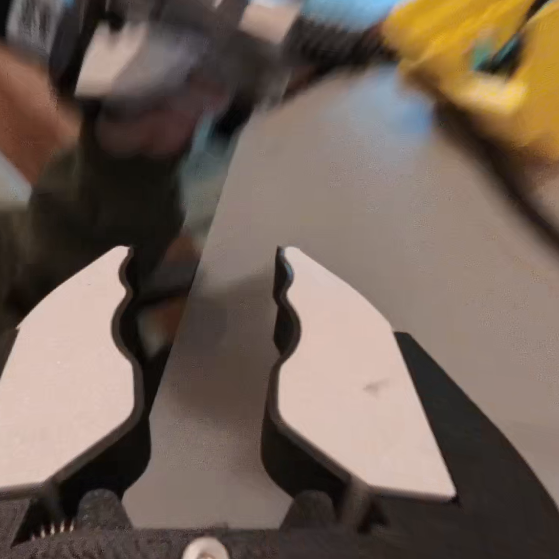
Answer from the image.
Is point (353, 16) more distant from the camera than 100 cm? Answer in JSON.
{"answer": false}
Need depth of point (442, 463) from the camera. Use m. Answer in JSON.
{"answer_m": 0.072}
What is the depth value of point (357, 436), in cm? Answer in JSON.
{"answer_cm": 7.3}
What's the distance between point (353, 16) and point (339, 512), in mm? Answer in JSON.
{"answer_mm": 924}
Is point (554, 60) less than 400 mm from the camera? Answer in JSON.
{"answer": true}
